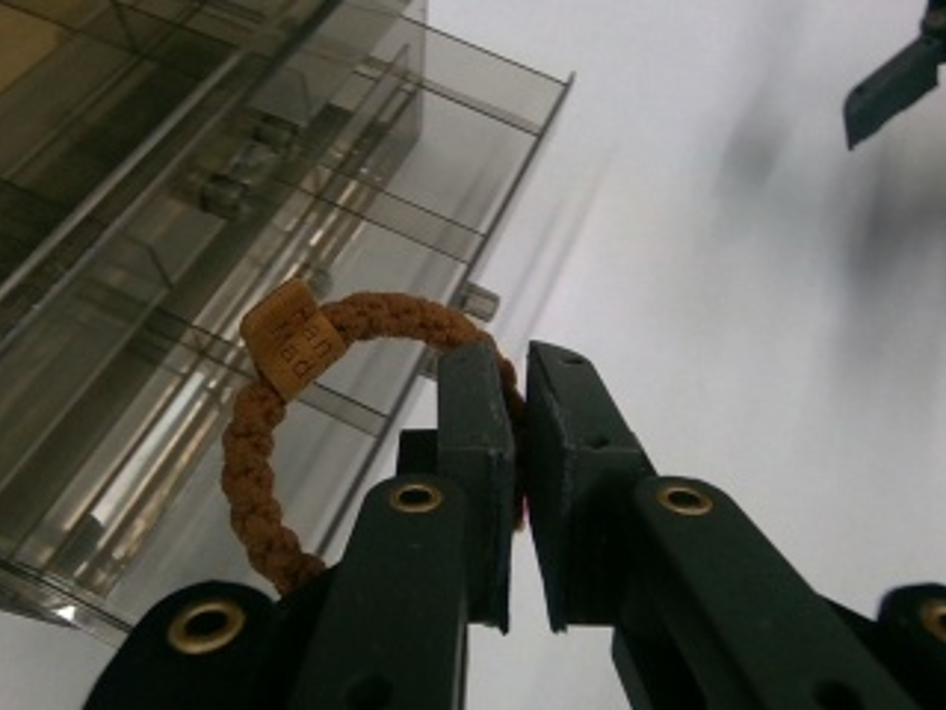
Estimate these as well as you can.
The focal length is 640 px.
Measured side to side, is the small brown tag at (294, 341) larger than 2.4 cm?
no
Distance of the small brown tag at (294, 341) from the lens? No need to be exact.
9 cm
